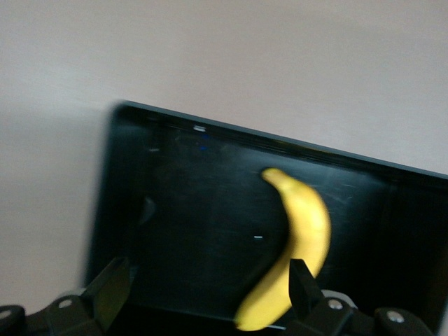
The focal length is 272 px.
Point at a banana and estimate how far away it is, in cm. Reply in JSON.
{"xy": [301, 239], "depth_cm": 29.2}
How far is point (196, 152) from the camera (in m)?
0.31
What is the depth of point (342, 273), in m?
0.34
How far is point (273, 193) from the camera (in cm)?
31.8
